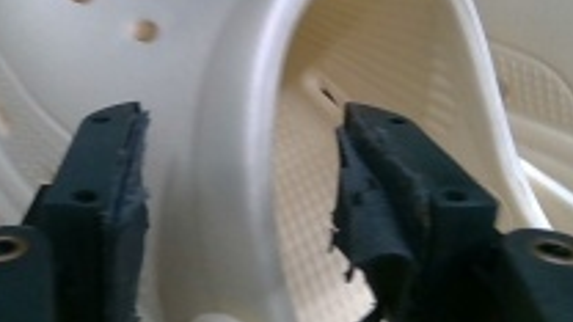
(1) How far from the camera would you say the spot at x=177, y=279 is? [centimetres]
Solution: approximately 9.5 cm
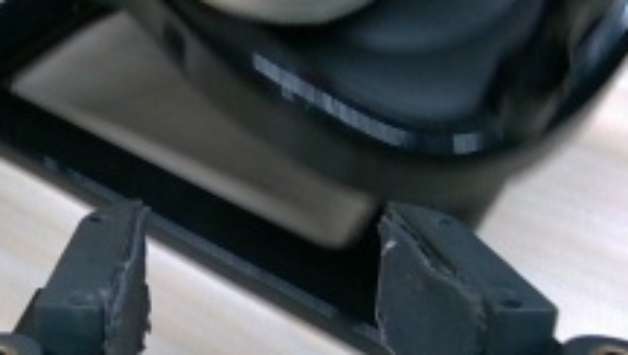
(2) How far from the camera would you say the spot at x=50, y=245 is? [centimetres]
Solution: approximately 24.0 cm
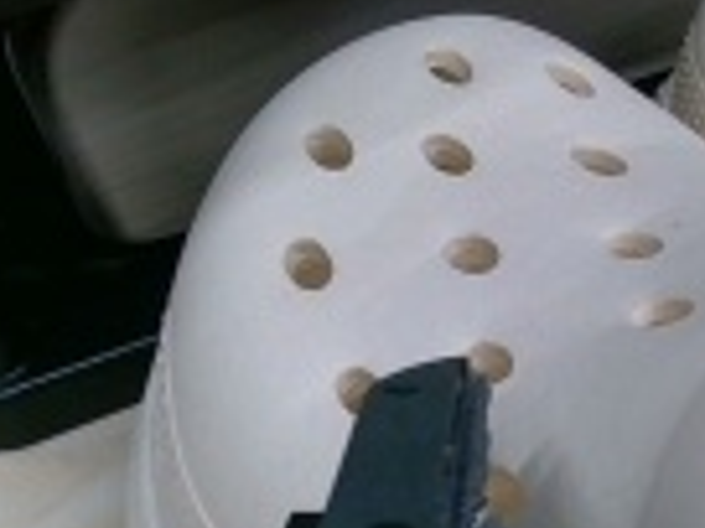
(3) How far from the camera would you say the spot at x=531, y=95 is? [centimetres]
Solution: approximately 17.3 cm
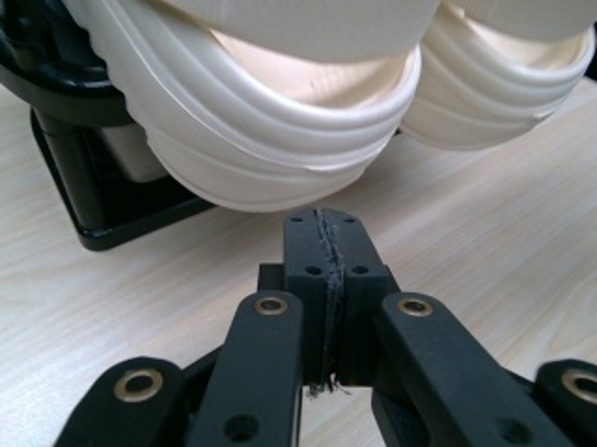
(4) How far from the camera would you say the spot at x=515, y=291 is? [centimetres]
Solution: approximately 24.9 cm
